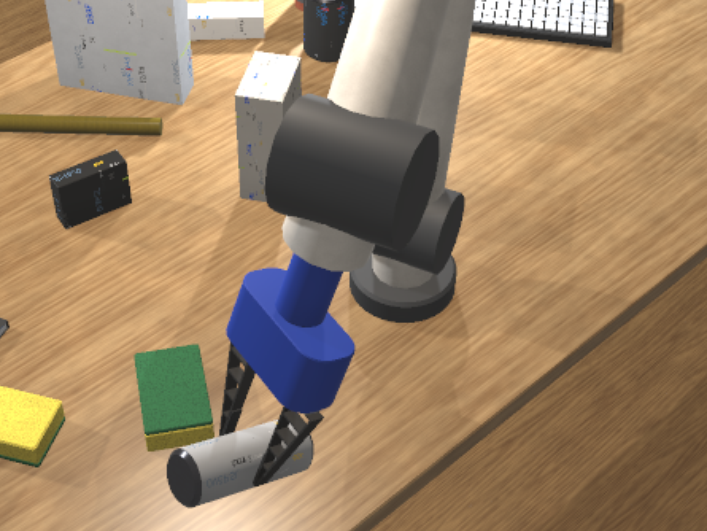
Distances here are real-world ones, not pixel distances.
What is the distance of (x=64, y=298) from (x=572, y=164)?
2.270 ft

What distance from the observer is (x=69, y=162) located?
5.446 ft

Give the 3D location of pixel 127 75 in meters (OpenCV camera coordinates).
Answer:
(-0.317, -0.267, 1.736)

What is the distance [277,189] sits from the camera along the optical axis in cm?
94.4

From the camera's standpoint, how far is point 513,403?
1396 mm

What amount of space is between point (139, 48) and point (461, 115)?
0.458m

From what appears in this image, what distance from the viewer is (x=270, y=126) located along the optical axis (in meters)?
1.520

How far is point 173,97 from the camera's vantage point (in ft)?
5.725

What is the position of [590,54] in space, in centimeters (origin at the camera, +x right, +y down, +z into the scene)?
(35.3, -31.4, 185.7)

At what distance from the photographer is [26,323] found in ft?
4.777

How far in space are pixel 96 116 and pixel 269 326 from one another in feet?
2.490

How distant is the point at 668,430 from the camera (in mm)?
2333

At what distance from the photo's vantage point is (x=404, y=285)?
1458 millimetres

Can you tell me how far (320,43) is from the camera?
71.04 inches

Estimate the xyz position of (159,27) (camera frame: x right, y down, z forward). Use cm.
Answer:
(-26.1, -32.0, 166.4)
